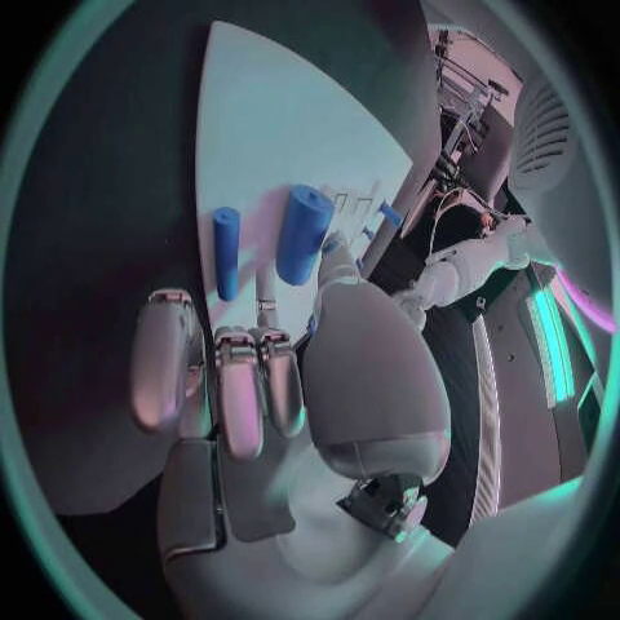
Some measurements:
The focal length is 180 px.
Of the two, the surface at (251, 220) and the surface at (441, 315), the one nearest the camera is the surface at (251, 220).
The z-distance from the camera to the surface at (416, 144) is 9 in.
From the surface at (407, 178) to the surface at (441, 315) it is 73 in.
